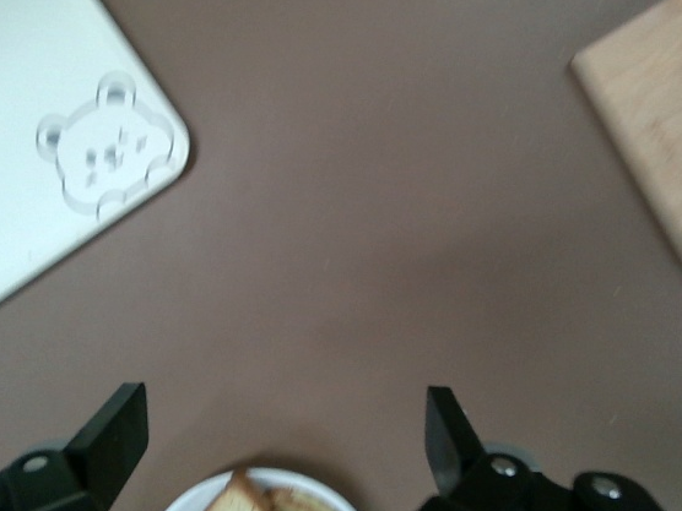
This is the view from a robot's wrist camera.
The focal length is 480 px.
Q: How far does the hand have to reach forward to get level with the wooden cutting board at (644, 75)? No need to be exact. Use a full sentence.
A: Along where the gripper points, the separation between its tips and the wooden cutting board at (644, 75) is 28 cm.
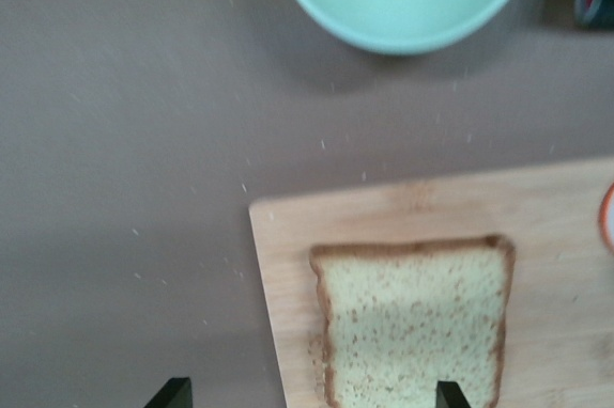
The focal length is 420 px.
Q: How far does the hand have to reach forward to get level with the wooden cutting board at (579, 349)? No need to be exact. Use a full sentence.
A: Along where the gripper points, the separation between its tips and the wooden cutting board at (579, 349) is 10 cm.
